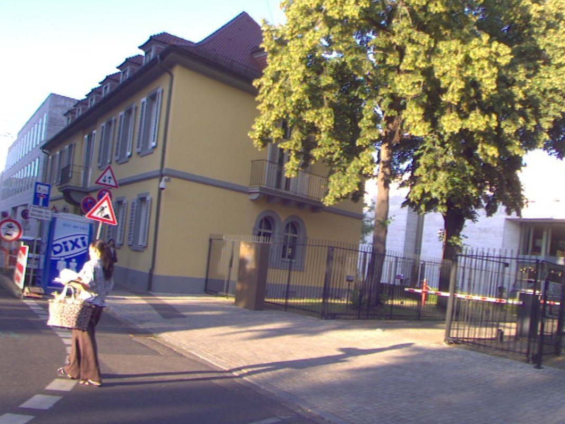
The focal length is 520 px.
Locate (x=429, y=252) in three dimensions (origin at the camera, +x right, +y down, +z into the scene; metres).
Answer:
(16.67, 4.39, 59.02)

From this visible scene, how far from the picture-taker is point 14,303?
12.7 m

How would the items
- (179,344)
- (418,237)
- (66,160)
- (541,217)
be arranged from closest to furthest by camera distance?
(179,344), (66,160), (541,217), (418,237)

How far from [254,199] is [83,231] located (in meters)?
6.98

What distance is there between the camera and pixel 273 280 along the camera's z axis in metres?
21.6

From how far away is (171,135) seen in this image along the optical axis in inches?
724

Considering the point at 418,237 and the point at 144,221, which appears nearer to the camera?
the point at 144,221

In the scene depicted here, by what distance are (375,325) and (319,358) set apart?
19.7 ft

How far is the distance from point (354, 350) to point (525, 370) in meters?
3.17

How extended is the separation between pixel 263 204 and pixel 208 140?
11.1ft

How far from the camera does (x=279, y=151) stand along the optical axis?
2176cm

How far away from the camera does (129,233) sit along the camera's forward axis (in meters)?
21.0

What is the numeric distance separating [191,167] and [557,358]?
510 inches

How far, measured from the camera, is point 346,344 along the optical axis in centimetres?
1055

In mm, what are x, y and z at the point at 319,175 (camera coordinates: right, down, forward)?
(1635, -1501, 23316)

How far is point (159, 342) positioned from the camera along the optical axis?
9539mm

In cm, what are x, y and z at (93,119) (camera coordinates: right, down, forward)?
(-979, -457, 2815)

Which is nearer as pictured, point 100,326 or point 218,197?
point 100,326

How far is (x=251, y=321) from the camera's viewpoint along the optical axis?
42.8 ft

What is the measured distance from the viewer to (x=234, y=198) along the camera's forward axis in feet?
66.3

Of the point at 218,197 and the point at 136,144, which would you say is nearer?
the point at 218,197

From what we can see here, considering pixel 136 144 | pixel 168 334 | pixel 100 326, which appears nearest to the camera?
pixel 100 326

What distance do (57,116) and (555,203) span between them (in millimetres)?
44361
